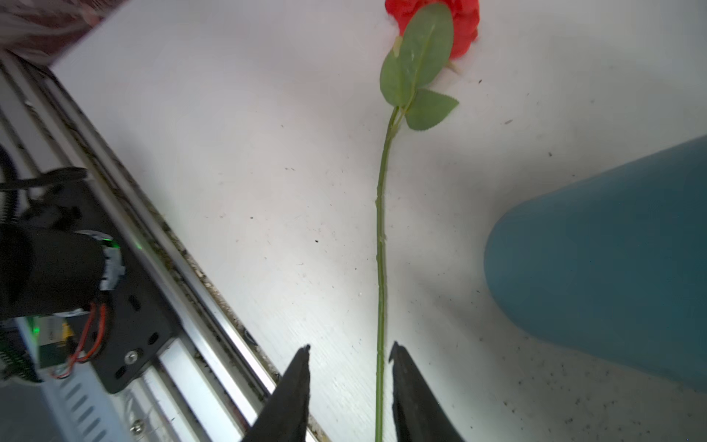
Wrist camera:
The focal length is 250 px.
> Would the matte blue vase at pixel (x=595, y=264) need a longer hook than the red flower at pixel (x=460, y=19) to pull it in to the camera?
No
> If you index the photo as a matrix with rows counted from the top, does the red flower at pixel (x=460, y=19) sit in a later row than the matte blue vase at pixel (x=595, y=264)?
No
